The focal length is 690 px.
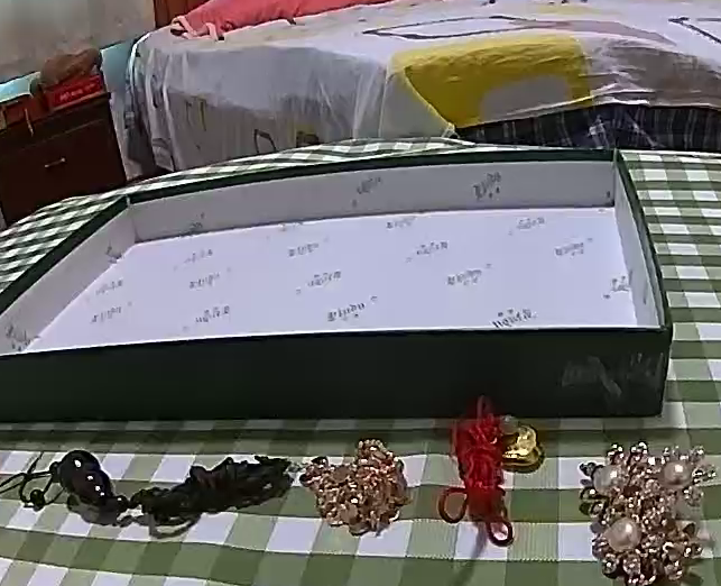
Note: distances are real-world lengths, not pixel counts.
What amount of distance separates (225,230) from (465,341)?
27.4 cm

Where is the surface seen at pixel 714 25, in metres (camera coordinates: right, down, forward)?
(0.543, -0.470, 0.968)

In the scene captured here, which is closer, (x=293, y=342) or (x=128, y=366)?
(x=293, y=342)

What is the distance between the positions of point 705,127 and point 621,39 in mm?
174

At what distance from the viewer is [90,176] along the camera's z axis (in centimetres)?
217.0

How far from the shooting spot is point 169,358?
24.9 centimetres

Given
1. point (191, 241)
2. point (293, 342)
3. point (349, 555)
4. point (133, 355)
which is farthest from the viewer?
point (191, 241)

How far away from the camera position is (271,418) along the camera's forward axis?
0.254 metres

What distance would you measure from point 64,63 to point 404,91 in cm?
191.9

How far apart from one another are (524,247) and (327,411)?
0.157m

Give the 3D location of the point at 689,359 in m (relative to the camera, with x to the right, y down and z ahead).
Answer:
(0.125, 0.023, 0.242)

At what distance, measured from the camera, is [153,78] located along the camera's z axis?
1940 mm

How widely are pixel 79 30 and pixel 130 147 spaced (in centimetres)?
50.5

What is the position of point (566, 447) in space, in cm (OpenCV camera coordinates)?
(6.6, 4.9, 21.0)

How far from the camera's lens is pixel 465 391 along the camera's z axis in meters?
0.227

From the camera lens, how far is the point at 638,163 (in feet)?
1.452

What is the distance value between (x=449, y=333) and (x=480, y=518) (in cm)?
5.9

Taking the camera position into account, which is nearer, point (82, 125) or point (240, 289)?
point (240, 289)

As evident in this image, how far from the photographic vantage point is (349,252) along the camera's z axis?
382mm

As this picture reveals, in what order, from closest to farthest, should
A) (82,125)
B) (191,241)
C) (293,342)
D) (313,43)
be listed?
(293,342) < (191,241) < (313,43) < (82,125)

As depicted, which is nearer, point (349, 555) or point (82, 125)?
point (349, 555)

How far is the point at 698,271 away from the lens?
30.7 cm

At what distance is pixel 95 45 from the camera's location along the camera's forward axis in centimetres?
228.2
